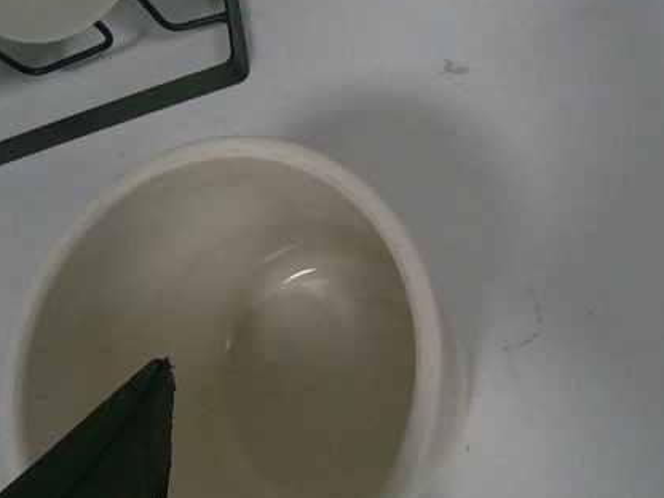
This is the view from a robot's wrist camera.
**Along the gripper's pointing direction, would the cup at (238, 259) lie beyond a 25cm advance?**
no

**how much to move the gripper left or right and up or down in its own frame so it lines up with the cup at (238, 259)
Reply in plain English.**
In gripper coordinates, pointing the fingers straight at the cup at (238, 259) calls for a shift of 4.7cm left and 4.7cm down.

